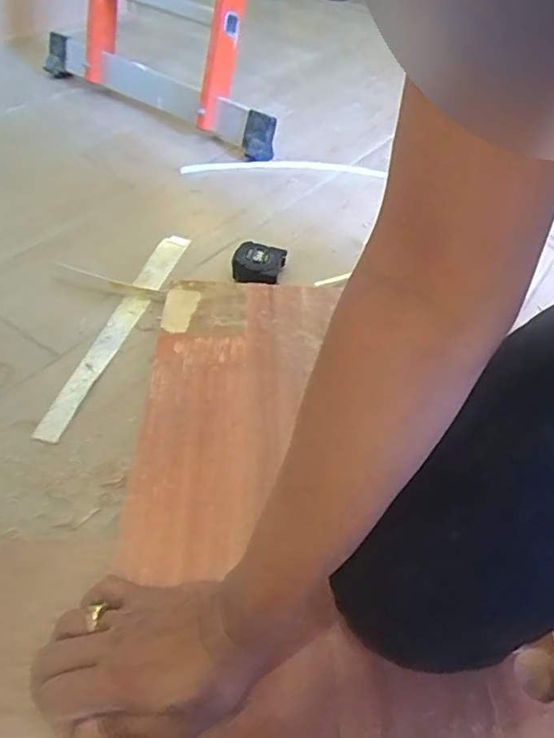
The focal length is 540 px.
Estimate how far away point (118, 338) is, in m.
0.648
